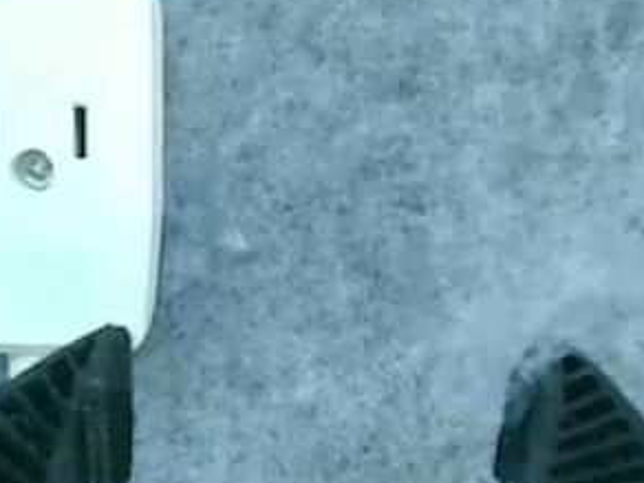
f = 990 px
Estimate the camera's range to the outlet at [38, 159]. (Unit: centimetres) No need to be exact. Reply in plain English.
12 cm.
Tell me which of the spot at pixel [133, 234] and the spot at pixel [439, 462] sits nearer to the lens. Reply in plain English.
The spot at pixel [133, 234], it seems.
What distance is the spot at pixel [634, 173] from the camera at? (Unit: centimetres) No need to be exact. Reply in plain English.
15 cm from the camera.
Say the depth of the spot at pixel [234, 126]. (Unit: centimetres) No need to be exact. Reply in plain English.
Roughly 14 cm from the viewpoint.
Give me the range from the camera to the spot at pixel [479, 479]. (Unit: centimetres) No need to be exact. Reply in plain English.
The spot at pixel [479, 479] sits about 15 cm away.
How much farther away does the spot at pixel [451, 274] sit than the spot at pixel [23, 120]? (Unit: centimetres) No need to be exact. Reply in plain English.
3 cm.
